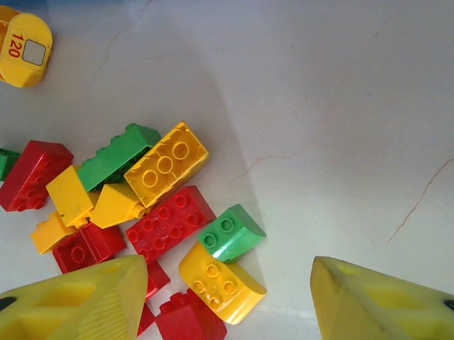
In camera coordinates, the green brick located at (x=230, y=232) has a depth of 18 centimeters.
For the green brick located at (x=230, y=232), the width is 4 centimeters.
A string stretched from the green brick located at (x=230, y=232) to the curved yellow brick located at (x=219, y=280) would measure 4 centimeters.
